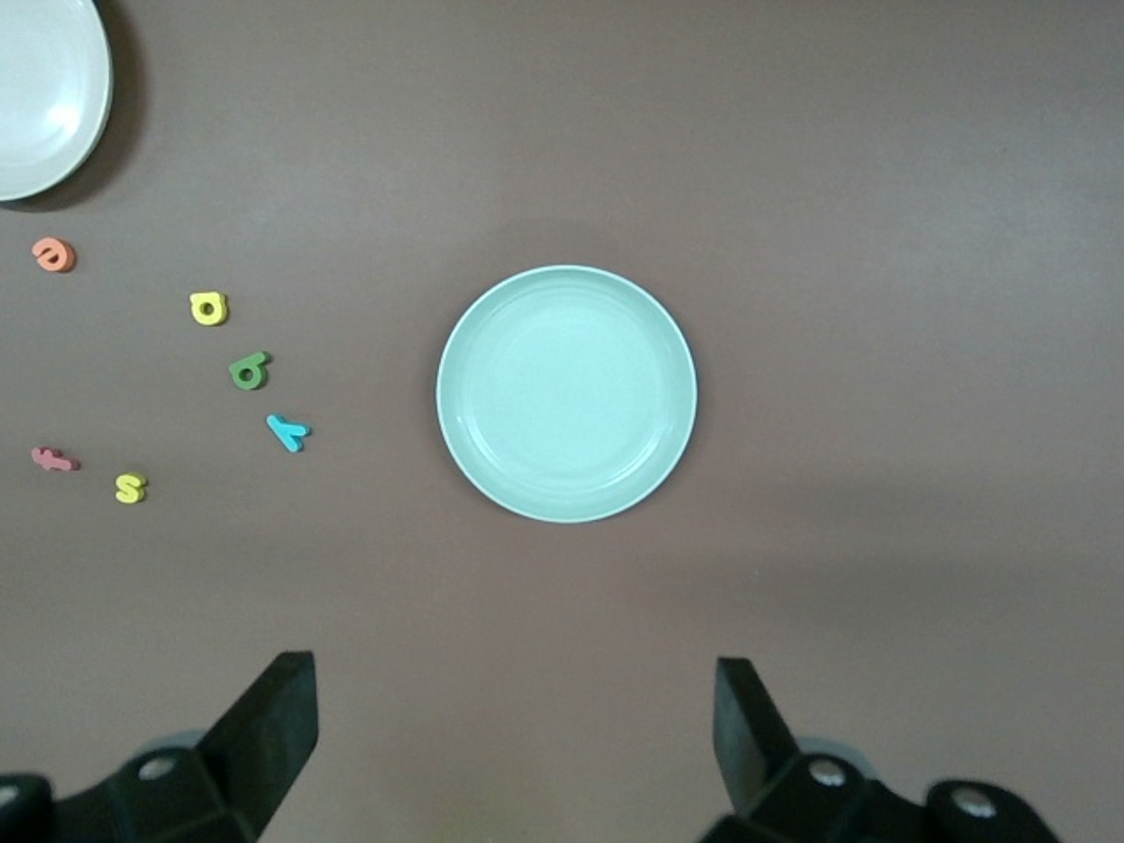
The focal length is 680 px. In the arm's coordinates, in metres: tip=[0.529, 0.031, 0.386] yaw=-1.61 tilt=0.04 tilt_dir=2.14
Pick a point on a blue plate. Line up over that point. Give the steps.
Blue plate: at (568, 394)
Where the gripper would land: (565, 431)
Gap right in the picture ≈ 0.002 m
Gap up in the picture ≈ 0.030 m
Picture right, in the arm's axes = (cos(yaw), sin(yaw)) = (cos(-1.61), sin(-1.61)) = (-0.039, -0.999)
Picture up, in the arm's axes = (-sin(yaw), cos(yaw)) = (0.999, -0.039)
Move = gap right × picture right + gap up × picture up = 0.002 × (-0.039, -0.999) + 0.030 × (0.999, -0.039) = (0.030, -0.003) m
New position = tip + move = (0.529, 0.031) + (0.030, -0.003) = (0.559, 0.028) m
Length of the move = √(0.030² + (-0.003)²) = 0.030 m
Lined up before the move (within 0.02 m)? 0.030 ≥ 0.02, so no
